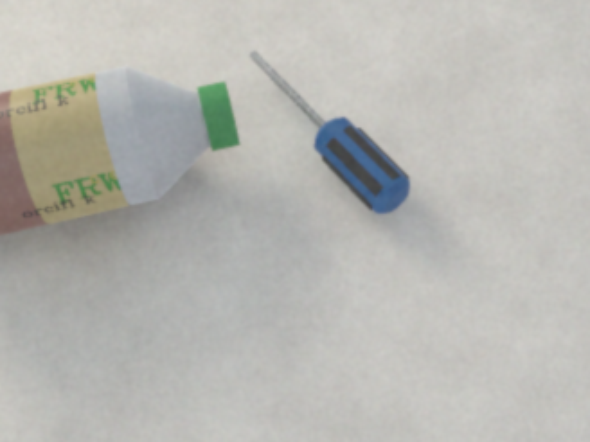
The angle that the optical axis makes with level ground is 62°.
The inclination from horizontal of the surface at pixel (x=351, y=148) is 8°.
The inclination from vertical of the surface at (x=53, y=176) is 36°.
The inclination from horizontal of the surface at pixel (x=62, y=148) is 33°.
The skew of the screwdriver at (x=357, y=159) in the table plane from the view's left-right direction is 52°.
